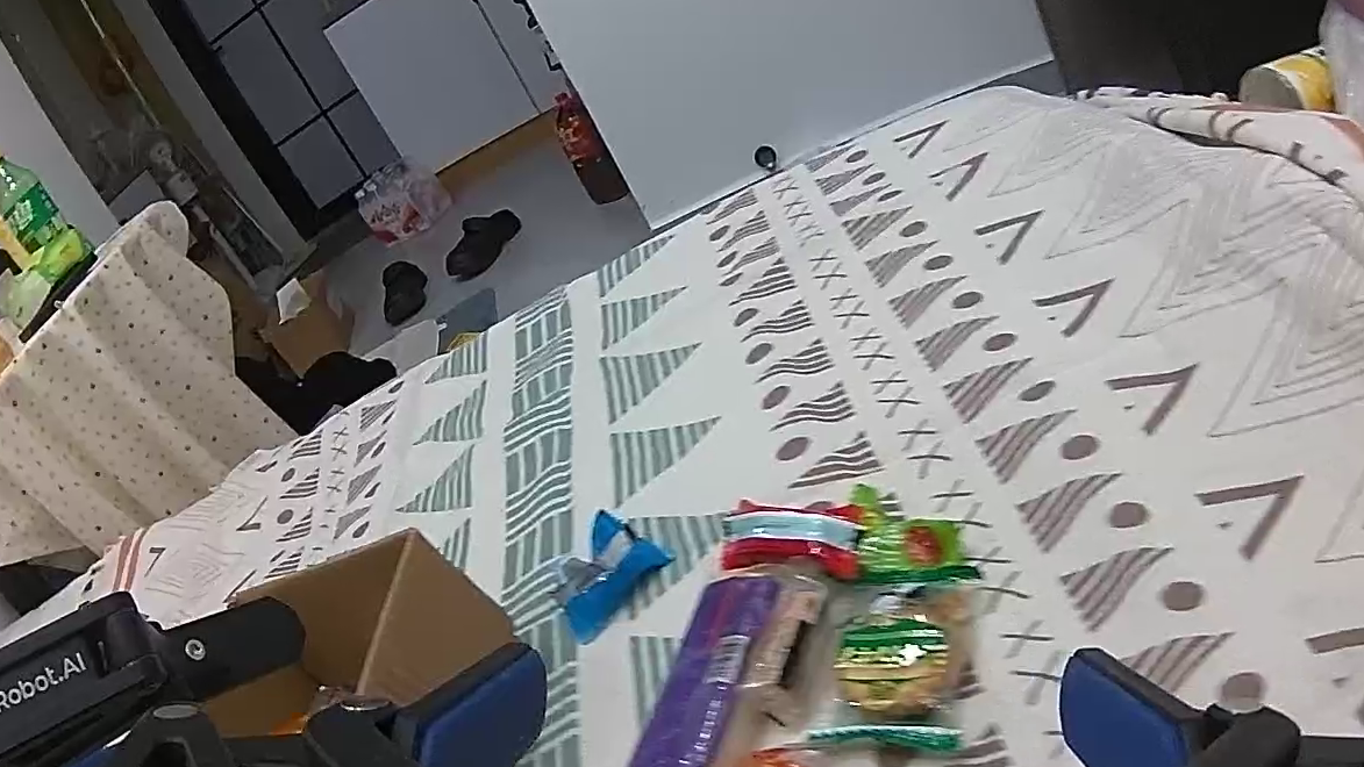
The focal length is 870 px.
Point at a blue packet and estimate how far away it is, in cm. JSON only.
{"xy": [598, 585], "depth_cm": 41.4}
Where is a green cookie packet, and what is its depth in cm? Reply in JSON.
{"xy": [894, 549], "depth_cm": 35.8}
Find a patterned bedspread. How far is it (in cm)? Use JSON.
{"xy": [1230, 438], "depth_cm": 34.0}
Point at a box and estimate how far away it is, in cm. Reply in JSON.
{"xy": [391, 616], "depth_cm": 32.6}
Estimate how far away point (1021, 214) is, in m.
0.508
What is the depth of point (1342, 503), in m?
0.291
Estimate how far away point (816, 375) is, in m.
0.494
